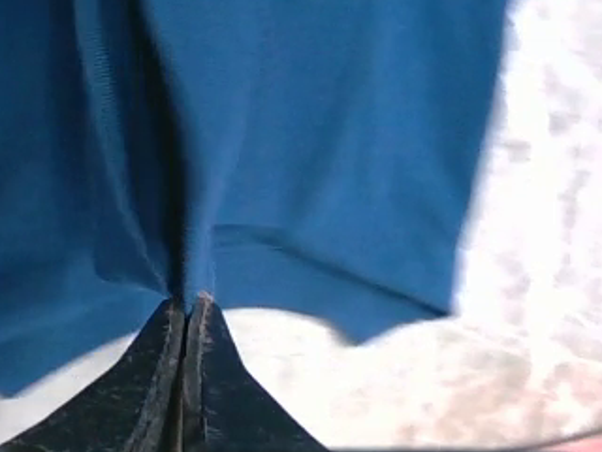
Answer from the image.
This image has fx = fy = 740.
1. From where this photo was taken, how far away is the surface at <286, 59>? Reply in plain English.
9.1 in.
2. What's the length of the vector from the surface at <79, 424> to the surface at <301, 419>? Reply in plain English.
It's about 8.9 in.
3. What's the camera depth reading for the surface at <79, 424>? Reply in plain English.
Close to 3.3 in.
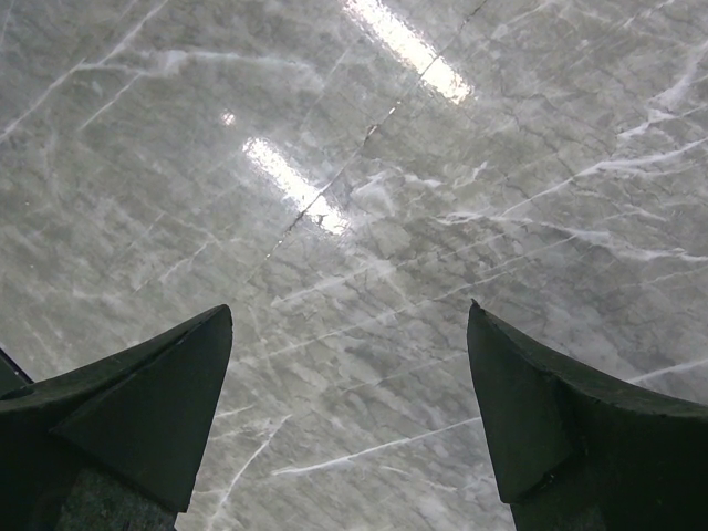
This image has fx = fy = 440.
4. From where this photo was taken, how far away is the surface at <177, 270>? Reply in plain English.
10.8 in.
5. What's the length of the vector from the surface at <675, 122> to the surface at <177, 270>? Reply in plain English.
It's about 10.9 in.
6. What's the camera depth reading for the surface at <675, 122>? Reply in plain English.
Close to 7.5 in.
